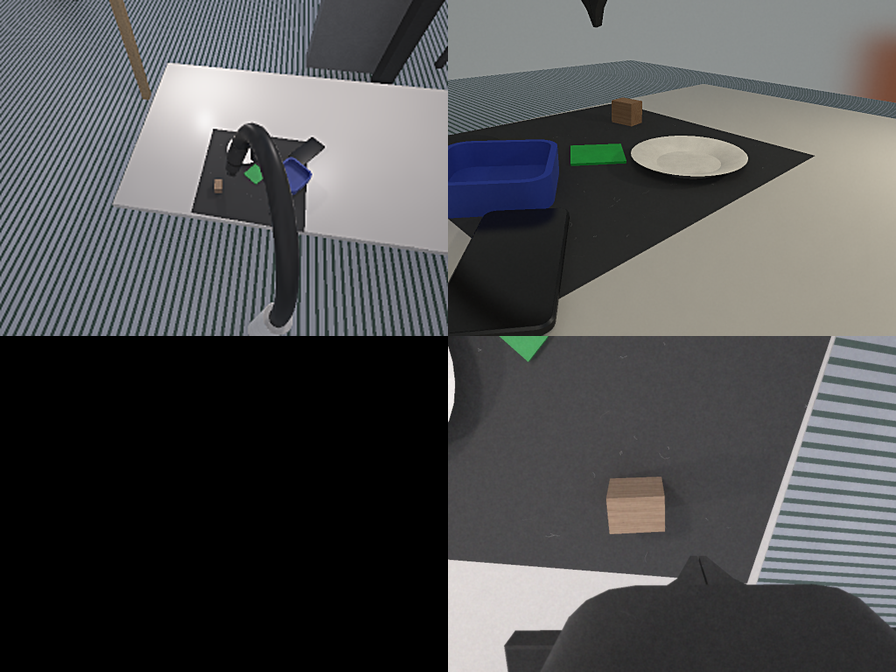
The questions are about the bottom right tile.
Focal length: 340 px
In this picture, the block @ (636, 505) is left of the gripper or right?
left
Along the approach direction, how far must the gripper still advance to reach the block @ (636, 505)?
115 millimeters
